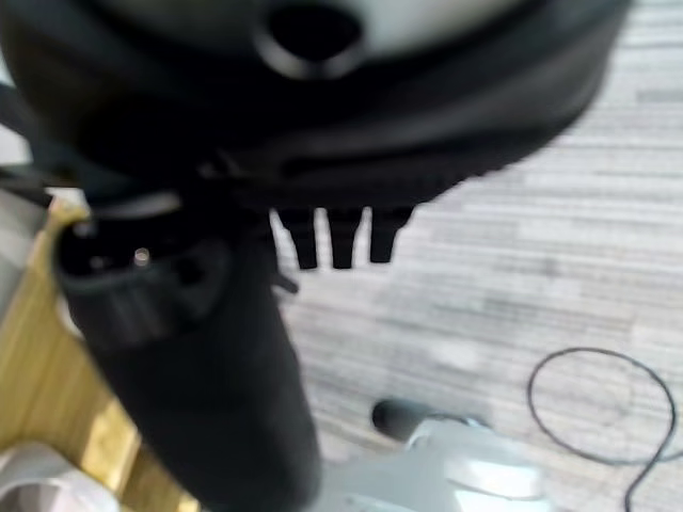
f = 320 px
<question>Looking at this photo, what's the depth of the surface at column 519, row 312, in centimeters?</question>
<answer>55.1</answer>
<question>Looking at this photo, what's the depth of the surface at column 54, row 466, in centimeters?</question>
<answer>39.8</answer>
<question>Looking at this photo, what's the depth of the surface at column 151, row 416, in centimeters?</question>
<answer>8.0</answer>
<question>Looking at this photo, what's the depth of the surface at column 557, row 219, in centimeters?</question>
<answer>56.5</answer>
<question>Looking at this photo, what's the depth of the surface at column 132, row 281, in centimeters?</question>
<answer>6.4</answer>
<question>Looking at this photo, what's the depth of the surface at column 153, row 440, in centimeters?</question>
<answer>8.5</answer>
